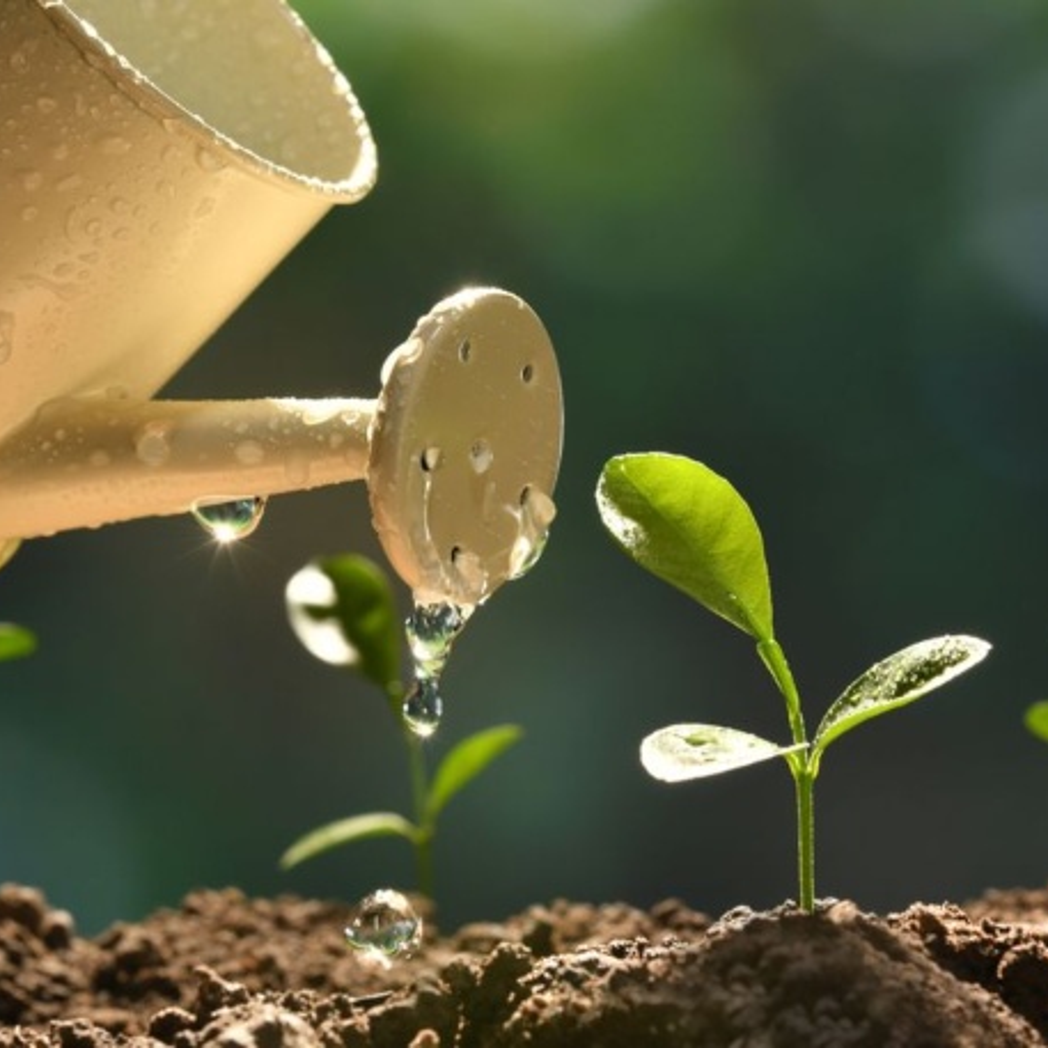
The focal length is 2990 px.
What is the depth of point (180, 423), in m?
0.35
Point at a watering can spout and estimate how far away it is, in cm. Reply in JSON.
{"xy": [397, 441], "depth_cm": 32.8}
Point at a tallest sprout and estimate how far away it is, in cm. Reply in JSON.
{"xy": [739, 592], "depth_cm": 34.7}
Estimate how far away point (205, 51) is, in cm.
40.1
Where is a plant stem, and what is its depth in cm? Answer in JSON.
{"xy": [796, 764], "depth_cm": 34.3}
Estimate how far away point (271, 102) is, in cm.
39.5
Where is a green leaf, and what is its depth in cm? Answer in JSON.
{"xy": [689, 535], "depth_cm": 34.6}
